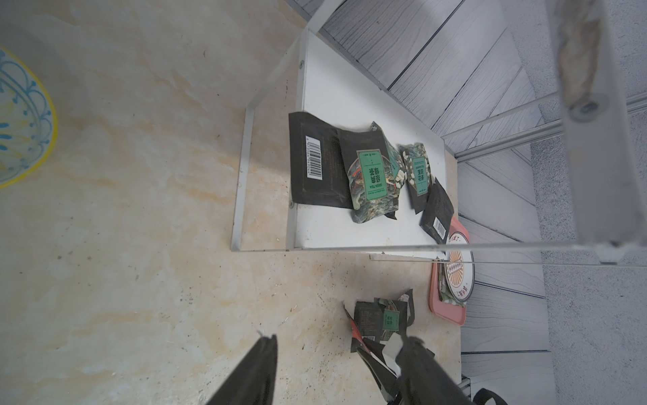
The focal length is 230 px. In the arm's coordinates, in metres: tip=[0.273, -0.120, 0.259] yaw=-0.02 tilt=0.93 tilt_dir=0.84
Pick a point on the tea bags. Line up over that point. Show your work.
Tea bags: pixel (371, 176)
Where the gripper would land: (332, 343)
Gap right in the picture ≈ 0.116 m
Gap up in the picture ≈ 0.113 m
Picture right, in the arm's axes = (cos(yaw), sin(yaw)) = (cos(-0.02), sin(-0.02)) = (1.000, -0.020)
Picture up, in the arm's axes = (-sin(yaw), cos(yaw)) = (0.020, 1.000)
Move = gap right × picture right + gap up × picture up = 0.116 × (1.000, -0.020) + 0.113 × (0.020, 1.000) = (0.118, 0.111) m
Target = tip + move = (0.273, -0.120) + (0.118, 0.111) = (0.391, -0.009) m
Length of the move = √(0.118² + 0.111²) = 0.162 m
Already lined up (within 0.02 m)? 0.162 ≥ 0.02, so no
